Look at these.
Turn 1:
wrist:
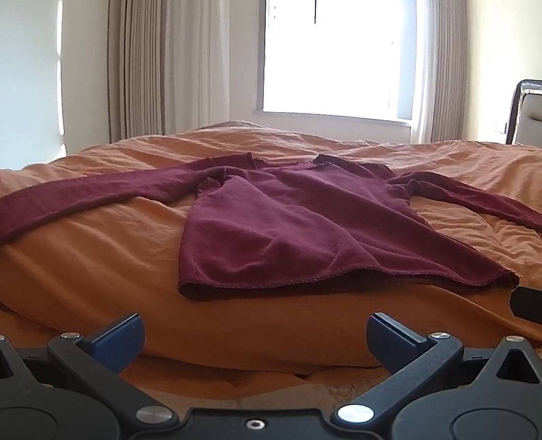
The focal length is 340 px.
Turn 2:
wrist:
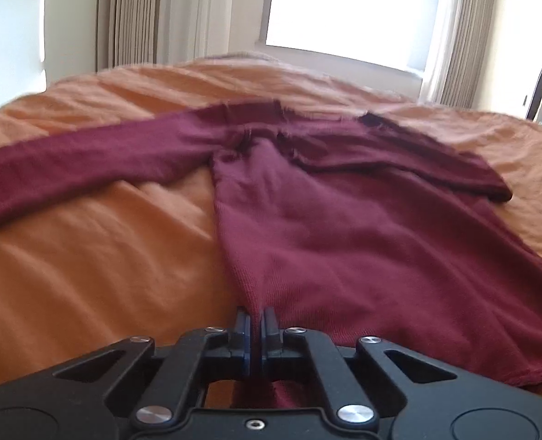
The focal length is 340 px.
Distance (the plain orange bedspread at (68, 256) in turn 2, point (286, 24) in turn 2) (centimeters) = 309.2
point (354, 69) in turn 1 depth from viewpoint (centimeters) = 324.0
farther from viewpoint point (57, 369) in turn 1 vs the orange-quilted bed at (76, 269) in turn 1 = orange-quilted bed at (76, 269) in turn 1
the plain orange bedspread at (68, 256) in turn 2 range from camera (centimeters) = 18.7
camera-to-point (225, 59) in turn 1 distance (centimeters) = 266.1
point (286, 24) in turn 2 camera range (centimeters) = 271.0
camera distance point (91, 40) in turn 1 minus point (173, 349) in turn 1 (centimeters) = 194.5
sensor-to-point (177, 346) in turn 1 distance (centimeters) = 29.4
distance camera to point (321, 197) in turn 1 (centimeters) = 55.9
